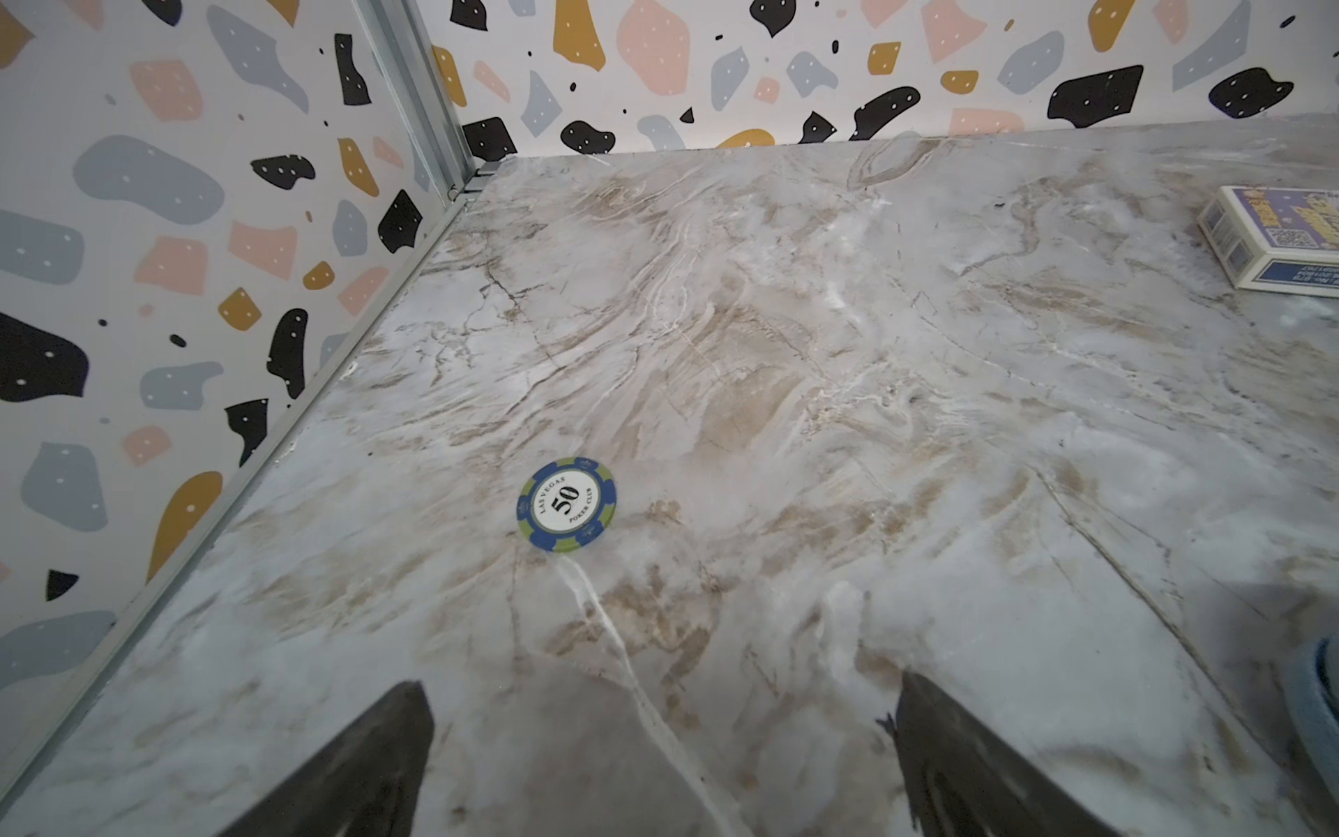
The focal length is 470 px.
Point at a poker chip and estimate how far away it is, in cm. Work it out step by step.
Position in the image: (565, 503)
Edge pixels: (516, 513), (616, 495)
Span in pixels = √((616 − 516)² + (513 − 495)²) = 102 px
Real span ≈ 4.0 cm
Depth = focal length × real span / span in pixels = 470 × 4.0 / 102 = 18.4 cm
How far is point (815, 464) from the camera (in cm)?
18.4
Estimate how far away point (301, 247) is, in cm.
31.4
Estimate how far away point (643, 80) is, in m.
0.376
